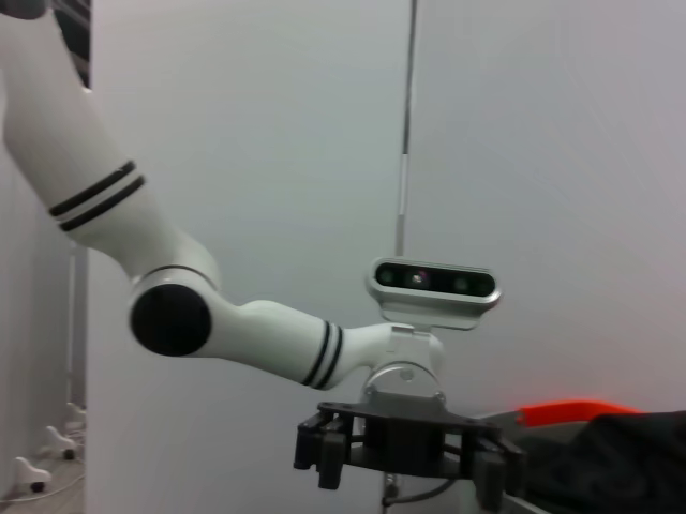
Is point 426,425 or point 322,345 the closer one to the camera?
point 426,425

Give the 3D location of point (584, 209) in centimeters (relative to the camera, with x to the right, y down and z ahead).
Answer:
(27.2, -5.7, 75.7)

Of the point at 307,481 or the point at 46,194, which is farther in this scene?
the point at 307,481

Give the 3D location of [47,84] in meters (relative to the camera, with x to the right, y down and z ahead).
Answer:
(-0.195, -0.113, 0.422)

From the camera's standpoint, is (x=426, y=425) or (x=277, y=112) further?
(x=277, y=112)

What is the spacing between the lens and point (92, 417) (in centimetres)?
80.1

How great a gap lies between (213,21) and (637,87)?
0.49 metres

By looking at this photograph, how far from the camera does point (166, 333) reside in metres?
0.46

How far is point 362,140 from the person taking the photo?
0.76 meters

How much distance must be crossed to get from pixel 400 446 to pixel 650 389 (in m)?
0.49

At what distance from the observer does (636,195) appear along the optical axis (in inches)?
29.61

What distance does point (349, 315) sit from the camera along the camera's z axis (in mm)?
780

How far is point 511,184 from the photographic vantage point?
2.491ft

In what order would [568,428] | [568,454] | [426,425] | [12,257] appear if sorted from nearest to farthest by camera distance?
[426,425]
[568,454]
[568,428]
[12,257]

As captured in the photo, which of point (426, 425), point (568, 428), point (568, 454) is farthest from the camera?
point (568, 428)

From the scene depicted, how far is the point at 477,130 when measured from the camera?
2.483 ft

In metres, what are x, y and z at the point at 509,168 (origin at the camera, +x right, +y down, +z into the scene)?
(0.186, -0.105, 0.758)

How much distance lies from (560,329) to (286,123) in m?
0.40

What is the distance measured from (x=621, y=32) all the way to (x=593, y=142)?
126mm

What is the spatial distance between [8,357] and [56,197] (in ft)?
7.41

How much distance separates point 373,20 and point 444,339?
0.38m

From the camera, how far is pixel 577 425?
72.2 centimetres

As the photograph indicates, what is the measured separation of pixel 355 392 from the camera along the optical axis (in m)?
0.79
